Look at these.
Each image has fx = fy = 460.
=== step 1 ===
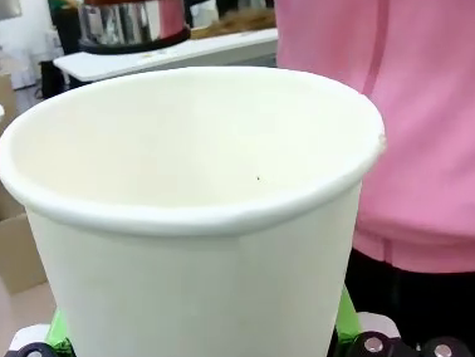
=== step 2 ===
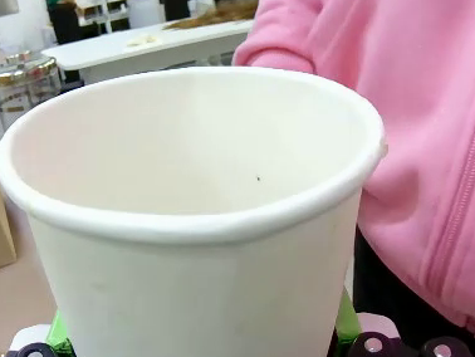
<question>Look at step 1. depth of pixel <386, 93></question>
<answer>12.5 inches.</answer>
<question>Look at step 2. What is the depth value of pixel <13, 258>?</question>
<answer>16.6 inches.</answer>
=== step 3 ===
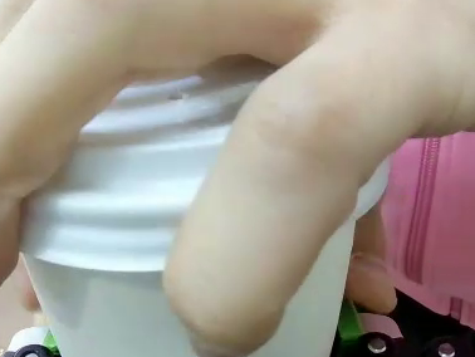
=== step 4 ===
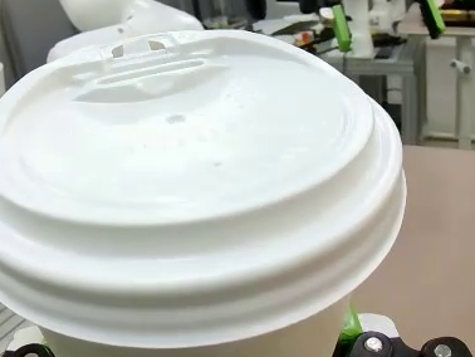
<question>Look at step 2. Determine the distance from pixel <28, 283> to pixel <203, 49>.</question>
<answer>51.4 inches.</answer>
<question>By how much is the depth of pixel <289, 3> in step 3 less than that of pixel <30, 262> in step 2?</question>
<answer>13.8 inches.</answer>
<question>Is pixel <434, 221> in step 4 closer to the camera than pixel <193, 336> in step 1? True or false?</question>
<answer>False.</answer>
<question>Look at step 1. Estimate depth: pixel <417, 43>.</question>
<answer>11.4 inches.</answer>
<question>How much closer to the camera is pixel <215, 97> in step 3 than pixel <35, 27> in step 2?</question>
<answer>212.8 inches.</answer>
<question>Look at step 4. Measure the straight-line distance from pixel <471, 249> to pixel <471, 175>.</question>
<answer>7.6 inches.</answer>
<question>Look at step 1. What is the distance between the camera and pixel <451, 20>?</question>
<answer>10.5 inches.</answer>
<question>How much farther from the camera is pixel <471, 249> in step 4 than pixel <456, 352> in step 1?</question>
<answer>14.9 inches.</answer>
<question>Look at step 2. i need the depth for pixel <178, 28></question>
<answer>70.9 inches.</answer>
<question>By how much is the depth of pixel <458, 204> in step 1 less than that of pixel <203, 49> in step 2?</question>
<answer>50.4 inches.</answer>
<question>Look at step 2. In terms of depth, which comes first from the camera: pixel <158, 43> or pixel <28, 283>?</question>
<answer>Pixel <28, 283>.</answer>
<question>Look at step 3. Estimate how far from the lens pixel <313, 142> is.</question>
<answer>2.6 inches.</answer>
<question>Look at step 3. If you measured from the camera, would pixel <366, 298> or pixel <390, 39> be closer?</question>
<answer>Pixel <390, 39>.</answer>
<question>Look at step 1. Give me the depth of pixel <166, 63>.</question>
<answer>60.8 inches.</answer>
